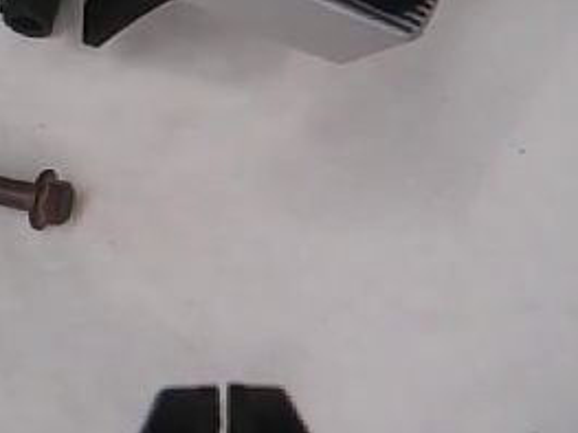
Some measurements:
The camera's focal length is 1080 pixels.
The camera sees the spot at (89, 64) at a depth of 39.1 centimeters.
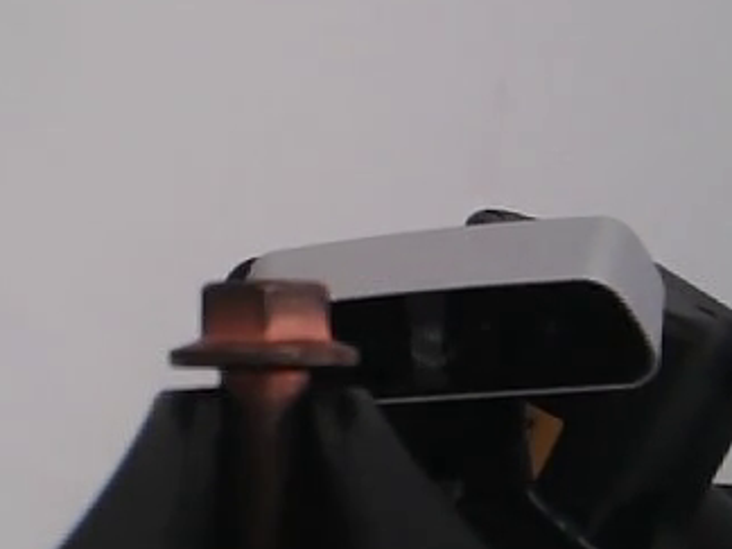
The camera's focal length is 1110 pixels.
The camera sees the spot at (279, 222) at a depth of 73.5 centimeters.
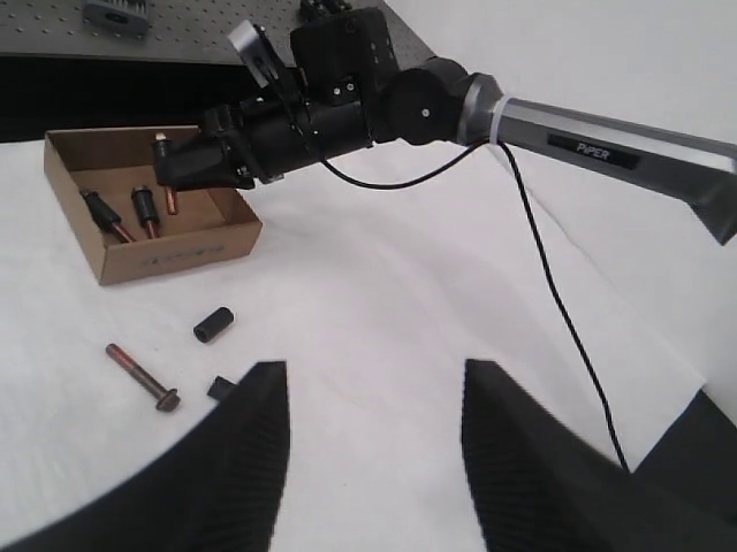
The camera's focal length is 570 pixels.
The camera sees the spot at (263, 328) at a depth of 55.4 centimeters.
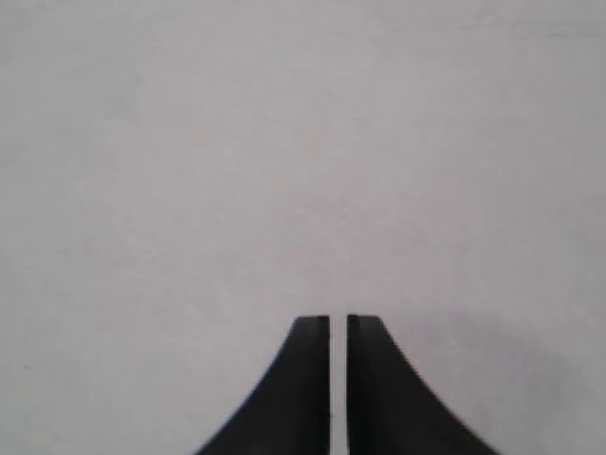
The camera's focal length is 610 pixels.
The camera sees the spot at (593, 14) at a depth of 28.8 centimeters.
